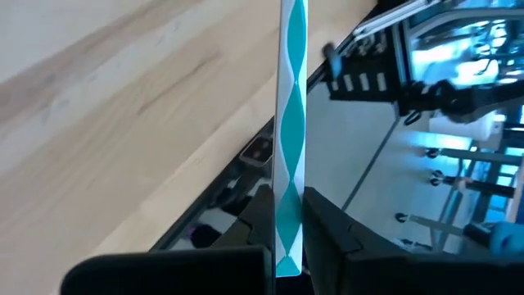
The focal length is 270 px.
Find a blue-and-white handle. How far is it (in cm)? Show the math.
Pixel: (290, 115)
Edges: (274, 138), (304, 138)
Span in pixels = 304 - 274 = 30 px
True span ~ 1.0 cm
Depth = focal length * true span / span in pixels = 270 * 1.0 / 30 = 9.0 cm
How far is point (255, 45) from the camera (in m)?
0.33
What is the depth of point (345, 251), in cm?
5.9
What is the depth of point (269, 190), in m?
0.10
